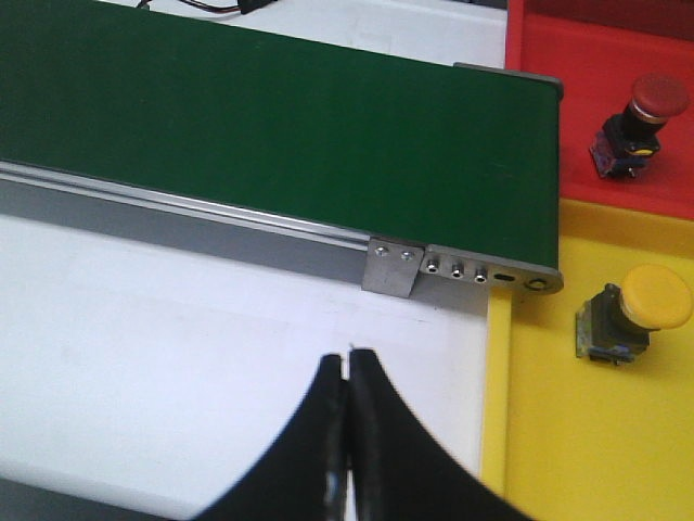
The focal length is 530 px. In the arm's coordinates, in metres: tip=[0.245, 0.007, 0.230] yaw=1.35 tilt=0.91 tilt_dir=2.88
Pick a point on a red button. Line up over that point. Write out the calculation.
Red button: at (662, 97)
Going straight down, the gripper lands at: (336, 508)
Offset right in the picture ≈ 0.220 m
Offset up in the picture ≈ 0.244 m
Picture right, in the arm's axes = (cos(yaw), sin(yaw)) = (cos(1.35), sin(1.35)) = (0.219, 0.976)
Picture up, in the arm's axes = (-sin(yaw), cos(yaw)) = (-0.976, 0.219)
Move = offset right · picture right + offset up · picture up = 0.220 · (0.219, 0.976) + 0.244 · (-0.976, 0.219) = (-0.190, 0.268) m
Target = tip + move = (0.245, 0.007) + (-0.190, 0.268) = (0.055, 0.275) m
Length of the move = √((-0.190)² + 0.268²) = 0.329 m
Already lined up (within 0.02 m)? 0.329 ≥ 0.02, so no
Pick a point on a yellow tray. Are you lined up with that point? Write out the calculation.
Yellow tray: at (589, 440)
Going straight down, the gripper lands at: (336, 508)
Offset right in the picture ≈ 0.154 m
Offset up in the picture ≈ 0.038 m
Picture right, in the arm's axes = (cos(yaw), sin(yaw)) = (cos(1.35), sin(1.35)) = (0.219, 0.976)
Picture up, in the arm's axes = (-sin(yaw), cos(yaw)) = (-0.976, 0.219)
Move = offset right · picture right + offset up · picture up = 0.154 · (0.219, 0.976) + 0.038 · (-0.976, 0.219) = (-0.003, 0.159) m
Target = tip + move = (0.245, 0.007) + (-0.003, 0.159) = (0.242, 0.166) m
Length of the move = √((-0.003)² + 0.159²) = 0.159 m
Lined up (within 0.02 m)? 0.159 ≥ 0.02, so no
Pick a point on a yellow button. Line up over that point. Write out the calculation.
Yellow button: at (656, 297)
Going straight down, the gripper lands at: (336, 508)
Offset right in the picture ≈ 0.172 m
Offset up in the picture ≈ 0.095 m
Picture right, in the arm's axes = (cos(yaw), sin(yaw)) = (cos(1.35), sin(1.35)) = (0.219, 0.976)
Picture up, in the arm's axes = (-sin(yaw), cos(yaw)) = (-0.976, 0.219)
Move = offset right · picture right + offset up · picture up = 0.172 · (0.219, 0.976) + 0.095 · (-0.976, 0.219) = (-0.055, 0.189) m
Target = tip + move = (0.245, 0.007) + (-0.055, 0.189) = (0.190, 0.196) m
Length of the move = √((-0.055)² + 0.189²) = 0.197 m
Already lined up (within 0.02 m)? 0.197 ≥ 0.02, so no
